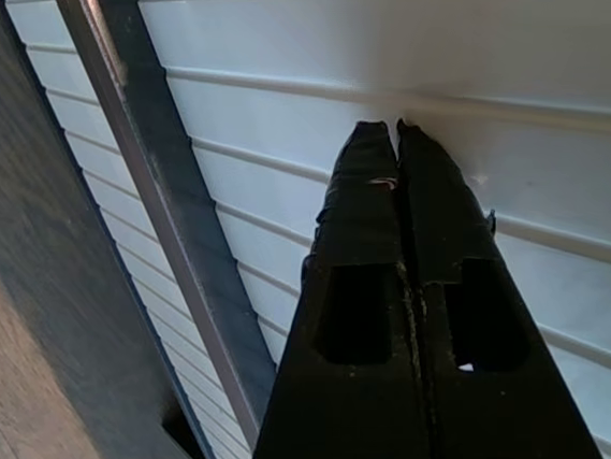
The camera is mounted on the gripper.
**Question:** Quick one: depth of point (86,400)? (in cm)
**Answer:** 49.9

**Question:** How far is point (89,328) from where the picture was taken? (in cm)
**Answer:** 48.6

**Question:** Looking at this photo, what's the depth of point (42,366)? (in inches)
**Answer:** 18.6

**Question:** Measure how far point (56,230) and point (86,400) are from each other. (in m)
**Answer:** 0.128

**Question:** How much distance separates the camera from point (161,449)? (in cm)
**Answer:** 54.8

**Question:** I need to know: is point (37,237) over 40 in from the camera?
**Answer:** No.

